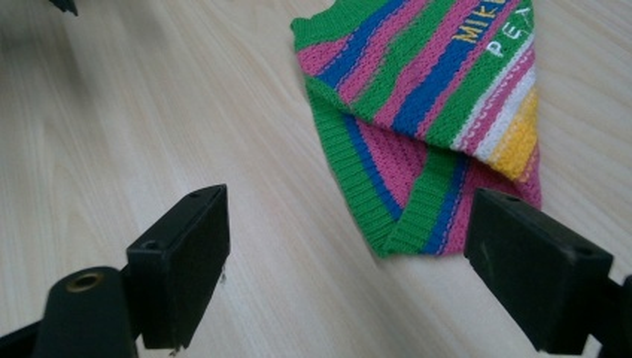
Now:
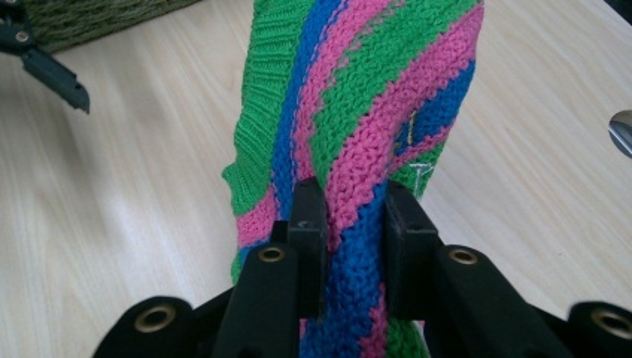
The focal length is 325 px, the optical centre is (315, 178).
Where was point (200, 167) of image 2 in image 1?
[202, 76]
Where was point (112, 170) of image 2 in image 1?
[115, 93]
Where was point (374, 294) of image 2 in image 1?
moved
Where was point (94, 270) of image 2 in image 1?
[97, 188]
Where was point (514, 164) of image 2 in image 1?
[588, 15]
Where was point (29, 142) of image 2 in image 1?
[40, 79]
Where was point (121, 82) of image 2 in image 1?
[124, 13]
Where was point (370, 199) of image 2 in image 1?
moved
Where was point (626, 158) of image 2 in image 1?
out of view
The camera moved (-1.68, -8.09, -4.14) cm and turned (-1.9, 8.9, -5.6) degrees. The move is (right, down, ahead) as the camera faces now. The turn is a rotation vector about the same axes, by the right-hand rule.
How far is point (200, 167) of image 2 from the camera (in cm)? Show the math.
Same point in image 1: (202, 76)
Lens distortion: small
Corrected for the turn = (202, 76) rotated by (1.9, -8.9, 5.6) degrees = (152, 43)
Parallax in y = 43 − 167 = -124 px
Pixels from centre = 43 − 178 = -135 px
Depth = (focal length × move down − pixels from centre × move ahead) ÷ parallax = (325 × (-8.09) − (-135) × (-4.14)) ÷ (-124) = (-2629.25 − 558.9) ÷ (-124) = -3188.15 ÷ (-124) = 25.7 cm
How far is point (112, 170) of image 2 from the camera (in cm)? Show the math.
Same point in image 1: (115, 93)
Lens distortion: small
Corrected for the turn = (115, 93) rotated by (1.9, -8.9, 5.6) degrees = (46, 46)
Parallax in y = 46 − 170 = -124 px
Pixels from centre = 46 − 178 = -132 px
Depth = (focal length × move down − pixels from centre × move ahead) ÷ parallax = (325 × (-8.09) − (-132) × (-4.14)) ÷ (-124) = (-2629.25 − 546.48) ÷ (-124) = -3175.73 ÷ (-124) = 25.6 cm
